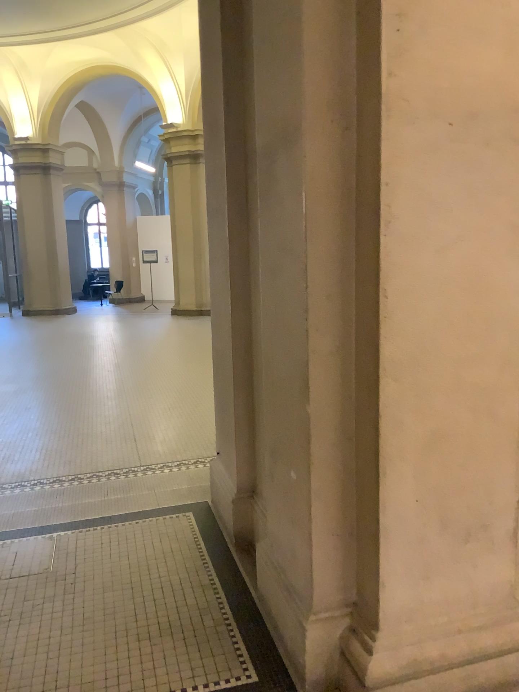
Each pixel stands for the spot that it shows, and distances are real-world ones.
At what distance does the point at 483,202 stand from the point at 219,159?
1.53 meters

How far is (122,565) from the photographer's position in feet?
9.42

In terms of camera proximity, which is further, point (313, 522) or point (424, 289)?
point (313, 522)

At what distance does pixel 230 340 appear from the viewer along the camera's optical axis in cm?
296

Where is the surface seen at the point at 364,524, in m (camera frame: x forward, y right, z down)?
(2.02, 0.38, 0.66)

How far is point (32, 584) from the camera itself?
272 centimetres

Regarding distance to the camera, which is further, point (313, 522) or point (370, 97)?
point (313, 522)

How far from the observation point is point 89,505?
357cm

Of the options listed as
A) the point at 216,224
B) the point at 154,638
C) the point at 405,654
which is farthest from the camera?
the point at 216,224

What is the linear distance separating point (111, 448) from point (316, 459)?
287 centimetres

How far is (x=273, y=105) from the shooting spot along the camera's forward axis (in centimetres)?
207

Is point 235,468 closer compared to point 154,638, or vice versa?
point 154,638

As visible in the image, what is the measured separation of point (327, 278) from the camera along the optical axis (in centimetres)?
189

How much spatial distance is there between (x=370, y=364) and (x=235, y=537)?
1587mm

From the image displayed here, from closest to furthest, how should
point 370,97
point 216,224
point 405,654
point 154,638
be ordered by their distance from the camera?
point 370,97 < point 405,654 < point 154,638 < point 216,224

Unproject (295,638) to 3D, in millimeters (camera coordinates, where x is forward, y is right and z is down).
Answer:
(2092, 132, 1091)

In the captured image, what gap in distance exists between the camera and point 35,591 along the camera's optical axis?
265 cm

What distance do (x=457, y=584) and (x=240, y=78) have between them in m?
2.37

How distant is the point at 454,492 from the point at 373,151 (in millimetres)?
1154

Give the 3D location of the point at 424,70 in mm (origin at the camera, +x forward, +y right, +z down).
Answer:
(1700, 491, -793)

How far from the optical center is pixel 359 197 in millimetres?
1866

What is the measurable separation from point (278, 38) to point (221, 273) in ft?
3.96

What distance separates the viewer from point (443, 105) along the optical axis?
1.73 meters
